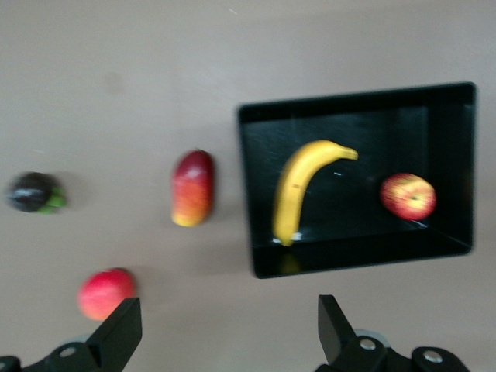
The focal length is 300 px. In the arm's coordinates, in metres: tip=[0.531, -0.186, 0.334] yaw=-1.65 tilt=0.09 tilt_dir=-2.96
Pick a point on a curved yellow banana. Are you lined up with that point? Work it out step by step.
Curved yellow banana: pixel (318, 154)
Spot straight below the gripper: (239, 190)
Offset right in the picture ≈ 0.123 m
Offset up in the picture ≈ 0.060 m
Picture right, in the arm's axes = (cos(yaw), sin(yaw)) = (cos(-1.65), sin(-1.65)) = (-0.079, -0.997)
Picture up, in the arm's axes = (-sin(yaw), cos(yaw)) = (0.997, -0.079)
Move = offset right × picture right + offset up × picture up = 0.123 × (-0.079, -0.997) + 0.060 × (0.997, -0.079) = (0.050, -0.127) m
Goal = tip + move = (0.531, -0.186) + (0.050, -0.127) = (0.581, -0.313) m
Distance to move = √(0.050² + (-0.127)²) = 0.136 m
Lined up (within 0.02 m)? 0.136 ≥ 0.02, so no
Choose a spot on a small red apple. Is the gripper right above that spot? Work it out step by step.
Small red apple: pixel (407, 195)
Spot straight below the gripper: (239, 190)
Offset right in the picture ≈ 0.251 m
Offset up in the picture ≈ -0.002 m
Picture right, in the arm's axes = (cos(yaw), sin(yaw)) = (cos(-1.65), sin(-1.65)) = (-0.079, -0.997)
Picture up, in the arm's axes = (-sin(yaw), cos(yaw)) = (0.997, -0.079)
Move = offset right × picture right + offset up × picture up = 0.251 × (-0.079, -0.997) + (-0.002) × (0.997, -0.079) = (-0.022, -0.250) m
Goal = tip + move = (0.531, -0.186) + (-0.022, -0.250) = (0.509, -0.436) m
Distance to move = √((-0.022)² + (-0.250)²) = 0.251 m
Lined up (within 0.02 m)? 0.251 ≥ 0.02, so no
